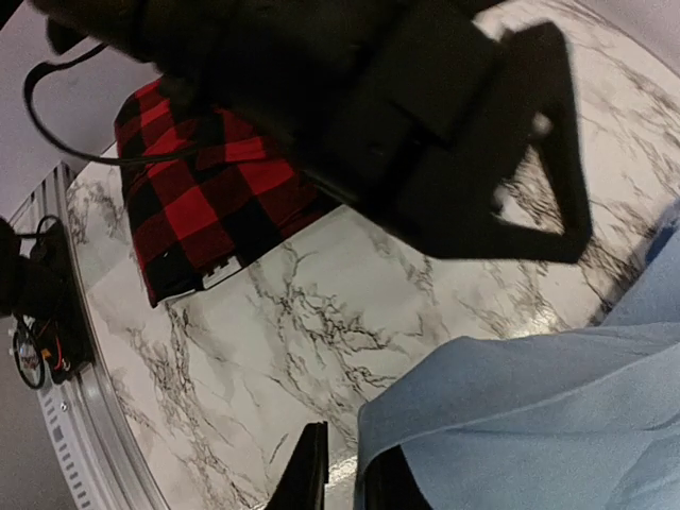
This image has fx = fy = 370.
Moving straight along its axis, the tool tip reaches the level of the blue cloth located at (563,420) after 6 cm.
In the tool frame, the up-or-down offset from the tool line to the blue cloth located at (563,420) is 9 cm down.
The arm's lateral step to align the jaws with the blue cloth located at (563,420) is 15 cm to the right.
